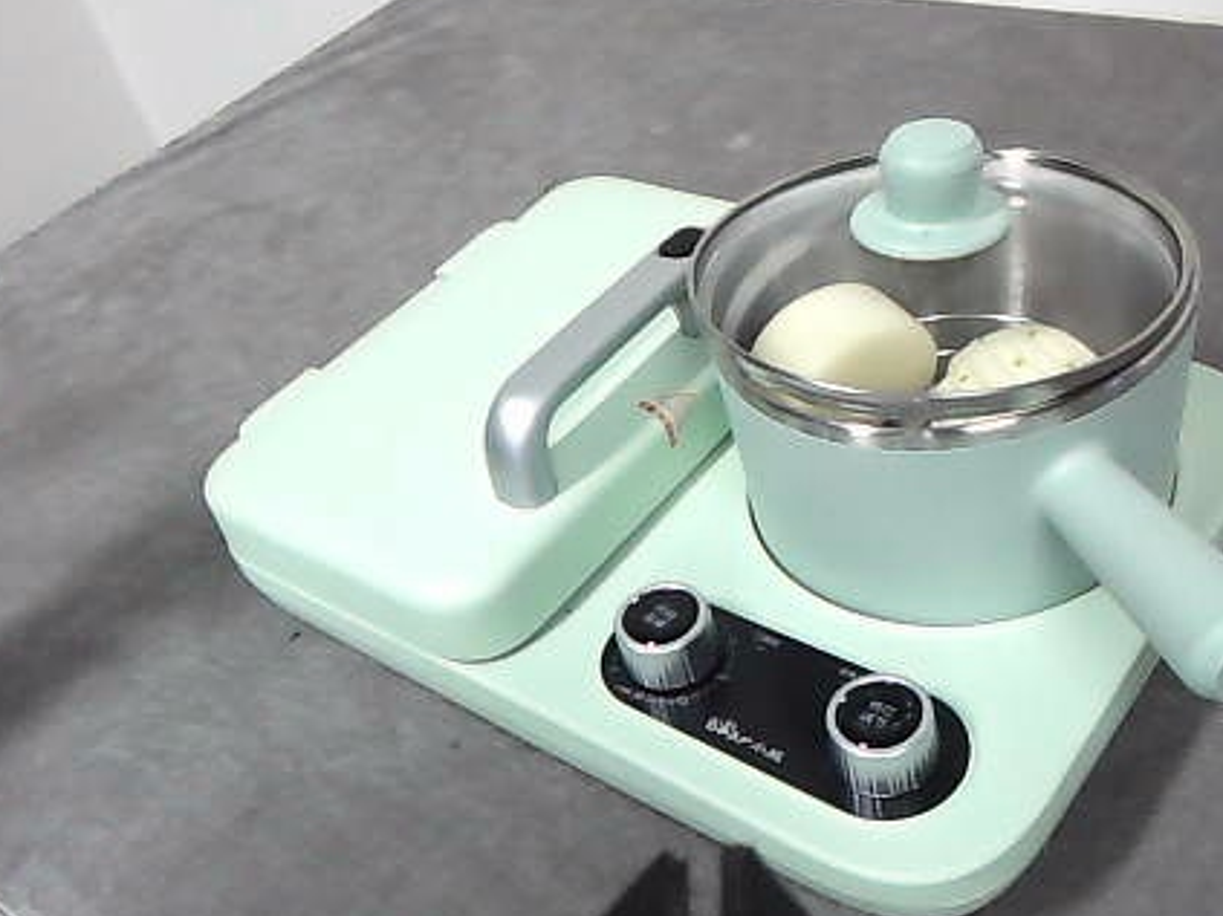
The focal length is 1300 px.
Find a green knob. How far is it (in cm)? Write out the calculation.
Location: (932, 183)
Edges: (930, 119), (930, 258)
Span in the image = 258 − 119 = 139 px
Real span ≈ 4.3 cm
Distance = focal length × real span ÷ span in the image = 1300 × 4.3 ÷ 139 = 40.2 cm
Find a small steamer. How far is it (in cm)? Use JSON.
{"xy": [949, 489], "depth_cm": 38.8}
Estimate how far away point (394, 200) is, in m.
0.845
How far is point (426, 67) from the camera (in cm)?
98.3
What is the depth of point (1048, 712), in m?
0.404
